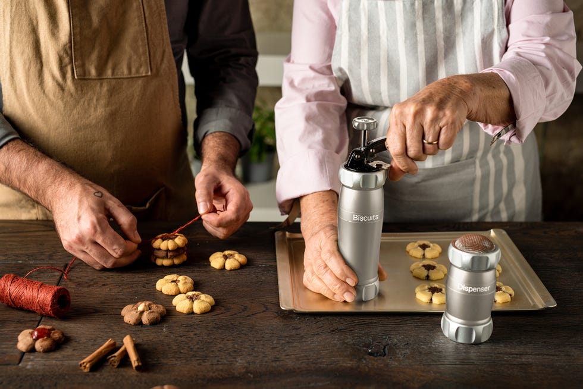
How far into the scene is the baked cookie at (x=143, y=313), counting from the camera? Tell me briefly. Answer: It's 104.6 centimetres away.
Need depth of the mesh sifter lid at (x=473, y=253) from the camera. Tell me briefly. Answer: Approximately 96.5 centimetres.
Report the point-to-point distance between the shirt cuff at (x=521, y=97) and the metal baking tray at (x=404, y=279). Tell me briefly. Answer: Around 27.5 centimetres, point to point.
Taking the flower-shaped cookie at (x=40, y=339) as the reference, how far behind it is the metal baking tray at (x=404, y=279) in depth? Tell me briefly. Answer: The metal baking tray at (x=404, y=279) sits 15.9 centimetres further back.
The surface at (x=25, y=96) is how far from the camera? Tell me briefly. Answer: 130.8 centimetres or so.
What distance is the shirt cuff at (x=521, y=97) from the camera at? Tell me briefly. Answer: Looks like 114.0 centimetres.
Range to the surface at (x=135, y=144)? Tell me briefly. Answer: Around 138.5 centimetres.
